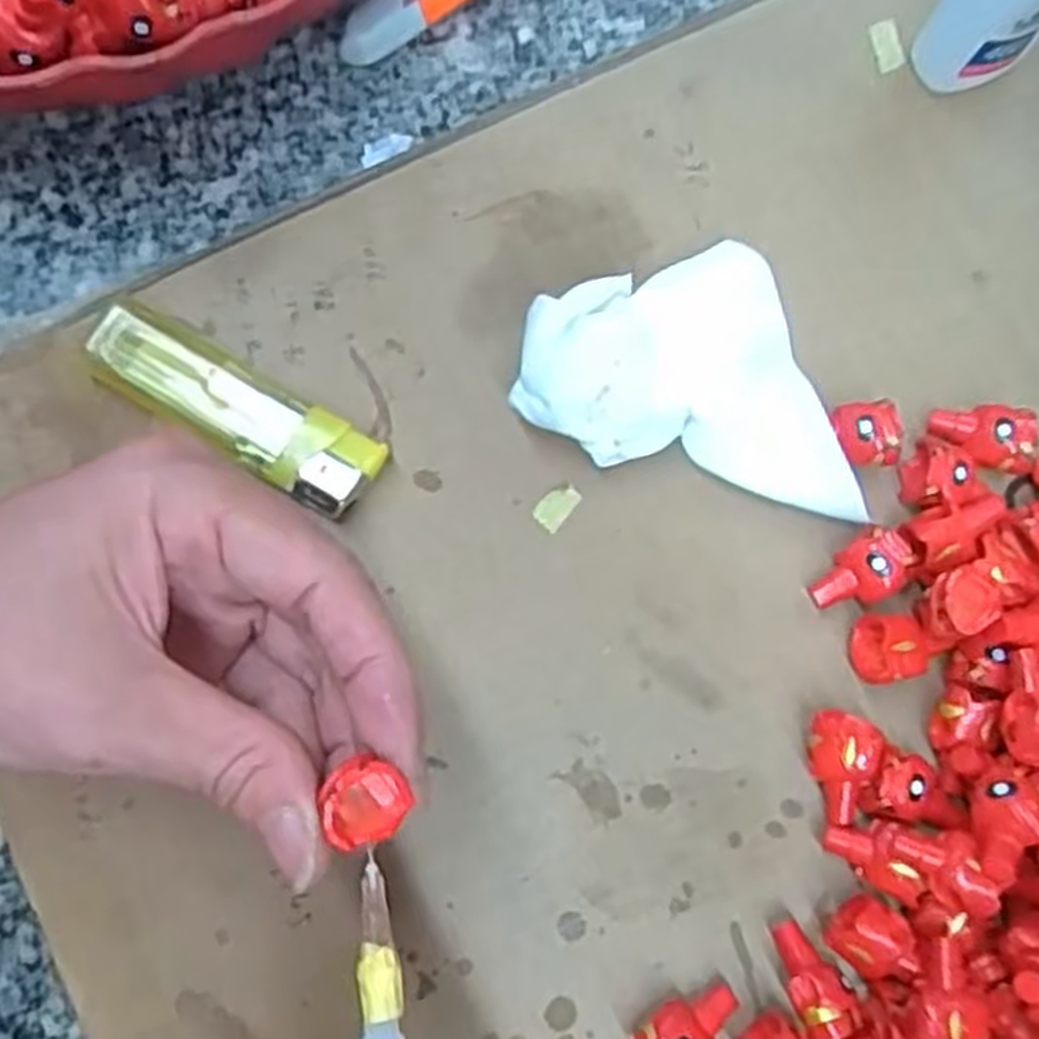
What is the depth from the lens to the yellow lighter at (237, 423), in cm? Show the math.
Opposite edges: (96, 323), (365, 486)
Real span across the view: about 8.0 cm
Apparent span = sqrt((365 - 96)^2 + (486 - 323)^2) = 315 px
Focal length: about 1050 px
Distance = focal length * real span / apparent span = 1050 * 8.0 / 315 = 26.7 cm
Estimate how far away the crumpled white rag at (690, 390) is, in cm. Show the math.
Opposite edges: (509, 399), (855, 474)
Real span across the view: about 8.9 cm
Apparent span = sqrt((855 - 509)^2 + (474 - 399)^2) = 354 px
Distance = focal length * real span / apparent span = 1050 * 8.9 / 354 = 26.4 cm
